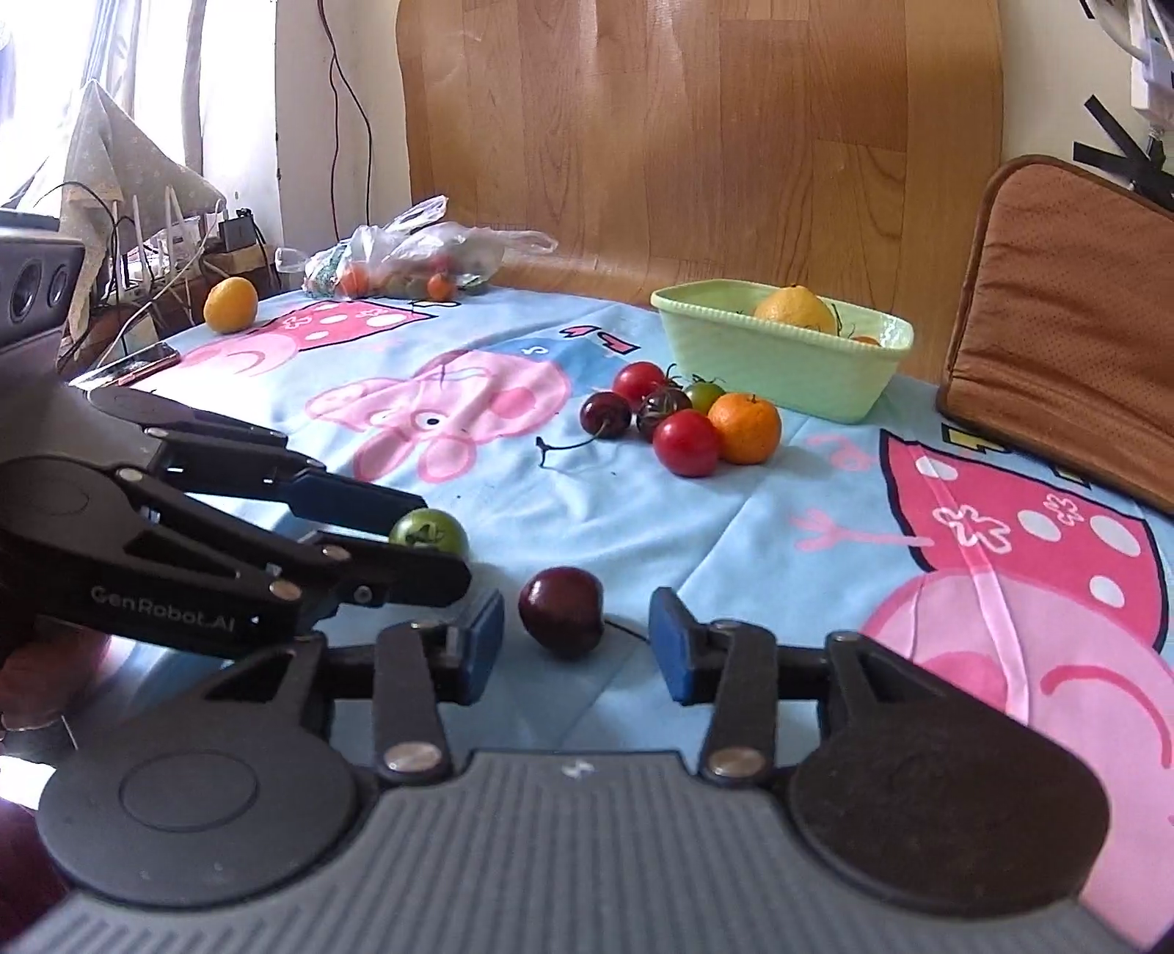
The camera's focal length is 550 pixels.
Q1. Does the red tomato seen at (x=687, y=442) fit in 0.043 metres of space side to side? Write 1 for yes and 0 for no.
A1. 1

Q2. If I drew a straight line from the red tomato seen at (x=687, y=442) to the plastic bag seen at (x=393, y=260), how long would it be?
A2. around 0.468 metres

